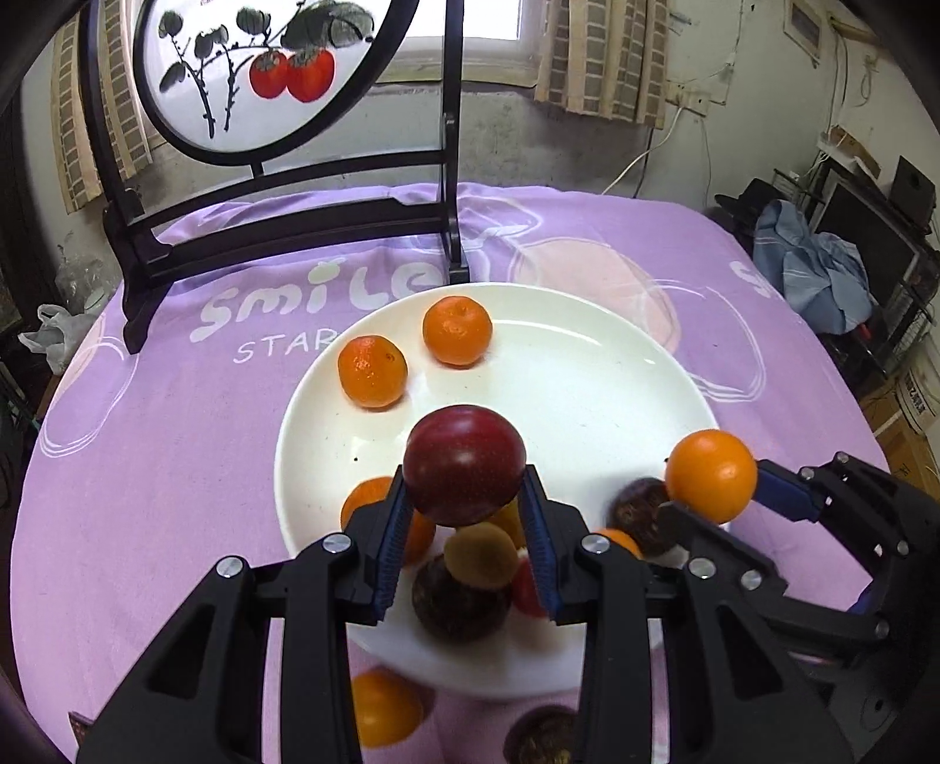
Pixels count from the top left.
the dark red plum at pixel 463,463_width: 3.7 centimeters
far object the white plate at pixel 617,376 vs the dark red plum at pixel 463,463: the white plate
